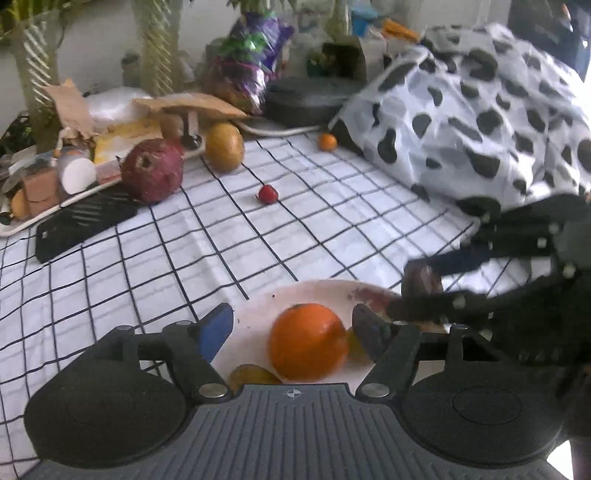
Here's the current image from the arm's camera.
[request] The point at (x=186, y=253) and the point at (x=407, y=294): which one is nearer to the camera?
[reply] the point at (x=407, y=294)
[request] please estimate depth for the point at (x=277, y=118)
In centimeters, please.
[reply] 43.2 centimeters
[request] how far is the point at (x=116, y=299) from the point at (x=71, y=329) in real life
In centimeters, please.
[reply] 5.6 centimeters
